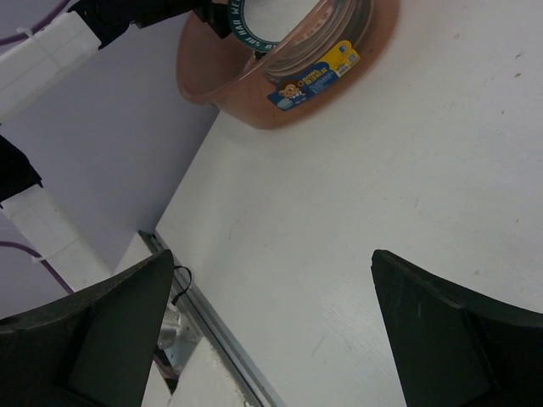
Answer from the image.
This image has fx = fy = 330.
How far is the blue-and-yellow sticker at <314, 76> from the end of the gripper fingers? Answer in centimetres.
Answer:
40.3 cm
